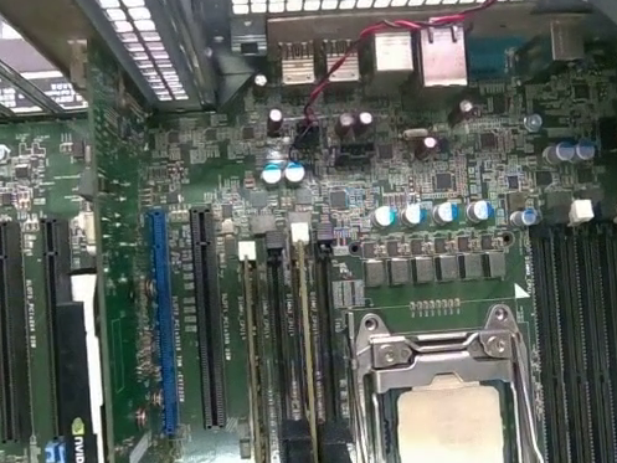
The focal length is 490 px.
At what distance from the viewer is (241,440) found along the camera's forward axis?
0.20 metres

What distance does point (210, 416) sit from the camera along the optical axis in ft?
0.63

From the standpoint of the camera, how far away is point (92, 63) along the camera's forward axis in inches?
5.49

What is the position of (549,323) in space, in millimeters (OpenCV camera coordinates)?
(102, 39, 211)

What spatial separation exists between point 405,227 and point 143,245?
0.11 meters

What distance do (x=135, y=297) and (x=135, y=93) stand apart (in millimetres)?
73

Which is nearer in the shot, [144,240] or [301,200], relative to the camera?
[144,240]

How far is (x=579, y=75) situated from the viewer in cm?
22.5

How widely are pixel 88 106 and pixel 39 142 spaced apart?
0.09 m

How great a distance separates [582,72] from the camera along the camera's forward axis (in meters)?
0.23

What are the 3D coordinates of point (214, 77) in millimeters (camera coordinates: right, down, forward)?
(-38, -62, 199)

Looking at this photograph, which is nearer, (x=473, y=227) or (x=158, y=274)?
(x=158, y=274)

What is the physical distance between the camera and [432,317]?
0.688 ft

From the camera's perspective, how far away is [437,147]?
8.39 inches

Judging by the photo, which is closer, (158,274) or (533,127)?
(158,274)

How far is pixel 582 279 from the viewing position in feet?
0.70

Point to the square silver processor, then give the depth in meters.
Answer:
(453, 426), 0.200 meters

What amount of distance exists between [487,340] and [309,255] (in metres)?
0.08
